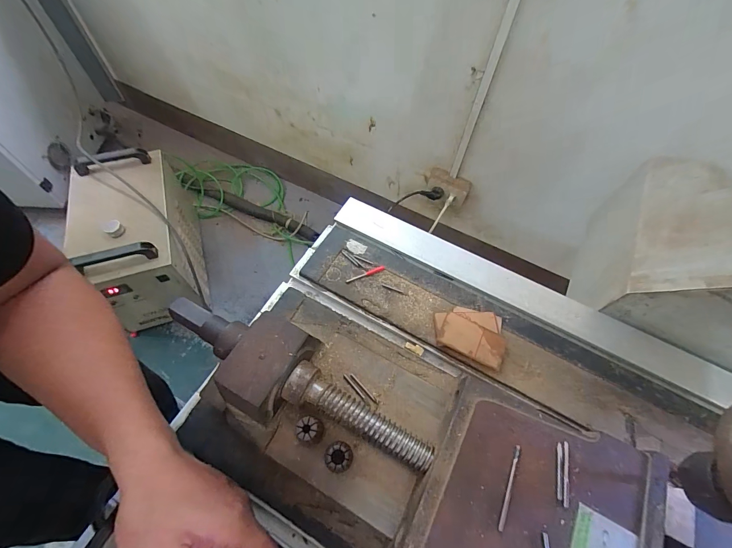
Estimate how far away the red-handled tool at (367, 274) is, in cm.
39.1
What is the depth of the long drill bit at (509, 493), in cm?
20.5
